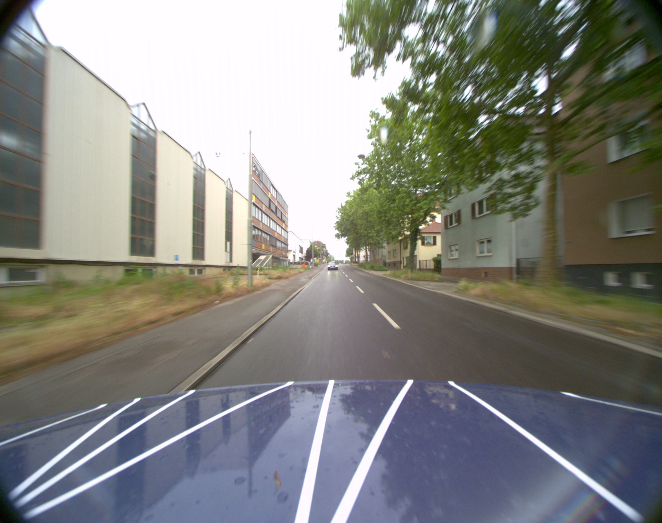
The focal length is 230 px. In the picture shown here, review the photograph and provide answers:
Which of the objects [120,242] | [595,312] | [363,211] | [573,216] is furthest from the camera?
[363,211]

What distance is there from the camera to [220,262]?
23538 millimetres

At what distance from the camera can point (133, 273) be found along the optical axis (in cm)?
1359

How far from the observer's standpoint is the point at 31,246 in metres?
8.94

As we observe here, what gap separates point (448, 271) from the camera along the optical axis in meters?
23.5

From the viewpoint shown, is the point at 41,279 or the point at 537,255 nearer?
the point at 41,279

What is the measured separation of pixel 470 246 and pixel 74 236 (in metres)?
25.1

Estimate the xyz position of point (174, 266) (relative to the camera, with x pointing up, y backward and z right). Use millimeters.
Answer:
(-174, -16992, -11553)

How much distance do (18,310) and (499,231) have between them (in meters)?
23.6

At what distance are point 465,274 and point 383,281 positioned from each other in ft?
26.3

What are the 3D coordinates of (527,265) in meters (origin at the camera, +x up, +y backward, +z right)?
(-0.11, -15.22, 12.78)

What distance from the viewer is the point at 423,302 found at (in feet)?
29.5

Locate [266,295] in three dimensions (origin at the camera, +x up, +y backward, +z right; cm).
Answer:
(-150, -1110, -317)

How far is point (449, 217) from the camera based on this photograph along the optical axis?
2341 centimetres

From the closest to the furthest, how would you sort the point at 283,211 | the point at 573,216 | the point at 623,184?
the point at 623,184 < the point at 573,216 < the point at 283,211

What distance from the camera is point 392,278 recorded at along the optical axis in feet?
62.5

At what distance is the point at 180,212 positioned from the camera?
1752 cm

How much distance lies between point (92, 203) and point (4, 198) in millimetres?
3007

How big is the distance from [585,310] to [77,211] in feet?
60.8

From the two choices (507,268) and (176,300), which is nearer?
(176,300)

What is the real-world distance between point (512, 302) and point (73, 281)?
17.4 meters

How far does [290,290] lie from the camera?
43.1ft

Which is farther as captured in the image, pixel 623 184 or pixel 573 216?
pixel 573 216
